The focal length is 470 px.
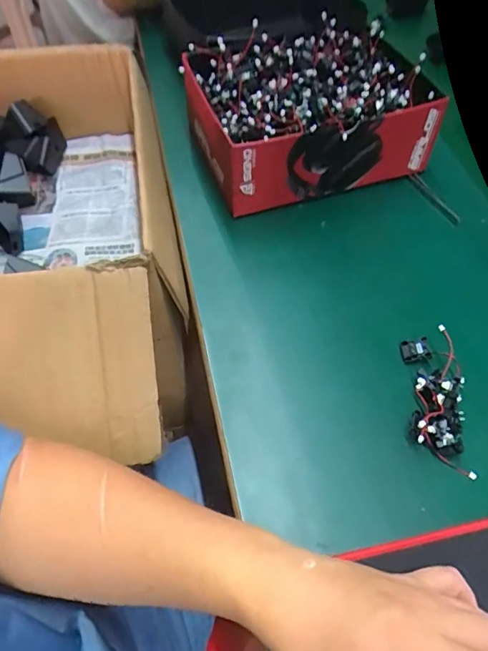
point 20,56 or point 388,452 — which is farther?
point 20,56

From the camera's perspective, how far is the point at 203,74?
1.697 ft

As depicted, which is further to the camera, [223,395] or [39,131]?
[39,131]

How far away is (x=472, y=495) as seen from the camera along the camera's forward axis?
356 millimetres

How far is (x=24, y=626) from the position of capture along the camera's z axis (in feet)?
1.030

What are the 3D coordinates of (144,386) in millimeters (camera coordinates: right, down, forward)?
(-89, 55, 425)

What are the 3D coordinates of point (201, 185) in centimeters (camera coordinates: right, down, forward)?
(-5.0, -16.4, 55.2)

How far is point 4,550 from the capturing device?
0.315 m

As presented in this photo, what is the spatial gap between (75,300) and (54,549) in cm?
19.6

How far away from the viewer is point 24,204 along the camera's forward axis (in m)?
0.611

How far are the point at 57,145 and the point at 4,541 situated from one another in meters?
0.502

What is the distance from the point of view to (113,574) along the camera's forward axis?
1.034ft

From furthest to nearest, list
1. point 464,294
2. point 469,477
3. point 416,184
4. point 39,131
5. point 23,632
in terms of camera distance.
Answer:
point 39,131 → point 416,184 → point 464,294 → point 469,477 → point 23,632

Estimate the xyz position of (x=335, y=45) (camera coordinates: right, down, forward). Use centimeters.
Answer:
(10.6, -32.2, 54.1)

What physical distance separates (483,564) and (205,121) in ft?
1.572

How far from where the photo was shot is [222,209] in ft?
1.686

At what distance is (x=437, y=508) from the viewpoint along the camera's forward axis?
0.353 m

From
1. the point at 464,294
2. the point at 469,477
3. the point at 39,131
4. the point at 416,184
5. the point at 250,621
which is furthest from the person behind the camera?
the point at 39,131

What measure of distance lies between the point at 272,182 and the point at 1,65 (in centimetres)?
35.3

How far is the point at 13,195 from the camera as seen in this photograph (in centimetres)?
59.5

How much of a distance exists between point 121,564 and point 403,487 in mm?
214

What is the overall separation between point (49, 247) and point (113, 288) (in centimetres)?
21.3

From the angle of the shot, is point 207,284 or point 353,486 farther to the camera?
point 207,284
